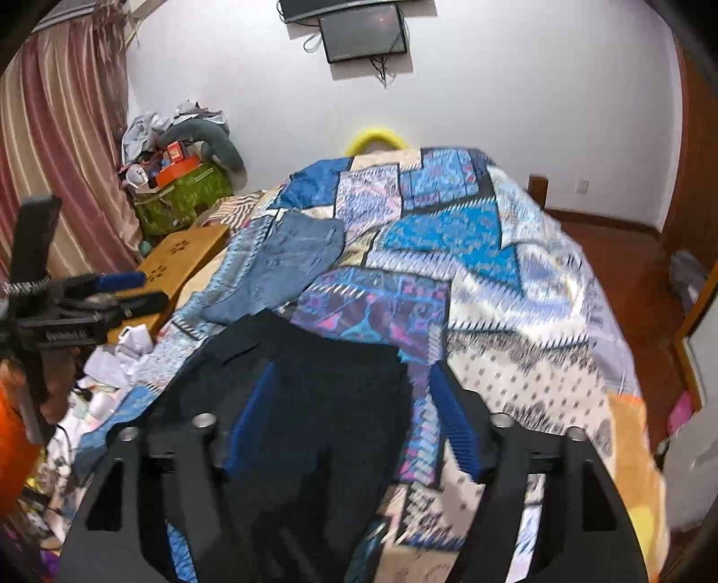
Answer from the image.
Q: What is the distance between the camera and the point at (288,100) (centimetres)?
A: 123.6 centimetres
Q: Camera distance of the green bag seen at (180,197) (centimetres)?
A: 128.7 centimetres
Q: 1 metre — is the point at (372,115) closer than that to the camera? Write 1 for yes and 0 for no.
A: 0
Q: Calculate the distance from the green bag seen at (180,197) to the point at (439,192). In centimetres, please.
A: 140.4 centimetres
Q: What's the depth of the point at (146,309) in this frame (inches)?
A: 6.6 inches
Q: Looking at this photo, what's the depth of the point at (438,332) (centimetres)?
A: 34.2 centimetres
